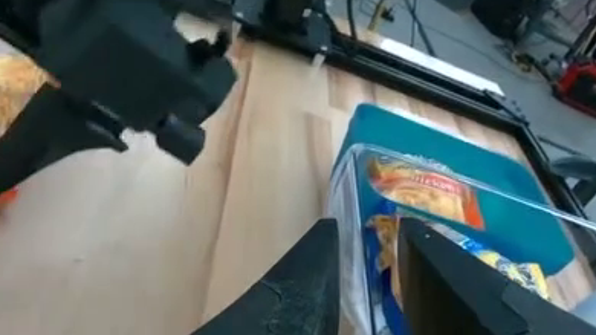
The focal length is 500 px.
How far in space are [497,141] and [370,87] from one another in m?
0.186

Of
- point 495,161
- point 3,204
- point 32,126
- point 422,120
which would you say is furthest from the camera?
point 422,120

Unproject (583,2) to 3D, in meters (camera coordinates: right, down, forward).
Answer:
(2.384, -1.380, 3.936)

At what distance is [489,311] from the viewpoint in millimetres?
64

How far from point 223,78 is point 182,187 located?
16.0cm

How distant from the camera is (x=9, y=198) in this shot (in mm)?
302

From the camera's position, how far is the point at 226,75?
0.228 m

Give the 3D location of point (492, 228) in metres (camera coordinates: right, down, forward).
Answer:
(0.139, 0.043, 0.346)

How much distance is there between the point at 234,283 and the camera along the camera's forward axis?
320 millimetres

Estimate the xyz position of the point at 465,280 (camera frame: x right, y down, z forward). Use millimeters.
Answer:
(25, 17, 73)

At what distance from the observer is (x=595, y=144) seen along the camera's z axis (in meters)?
3.174

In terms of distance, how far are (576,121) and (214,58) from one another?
375.3 centimetres

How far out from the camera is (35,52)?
197mm

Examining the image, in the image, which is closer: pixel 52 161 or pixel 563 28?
pixel 52 161

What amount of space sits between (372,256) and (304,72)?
0.385 m

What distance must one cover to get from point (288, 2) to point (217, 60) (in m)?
0.393

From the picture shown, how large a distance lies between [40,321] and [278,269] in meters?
0.225

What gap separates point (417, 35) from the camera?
132.15 inches

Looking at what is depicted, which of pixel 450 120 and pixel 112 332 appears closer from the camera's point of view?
pixel 112 332

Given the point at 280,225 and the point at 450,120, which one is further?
the point at 450,120

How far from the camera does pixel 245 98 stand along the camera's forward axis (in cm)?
49.2

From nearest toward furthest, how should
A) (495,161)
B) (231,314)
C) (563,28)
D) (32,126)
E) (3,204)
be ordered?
(231,314) → (32,126) → (3,204) → (495,161) → (563,28)

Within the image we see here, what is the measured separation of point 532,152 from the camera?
0.636m
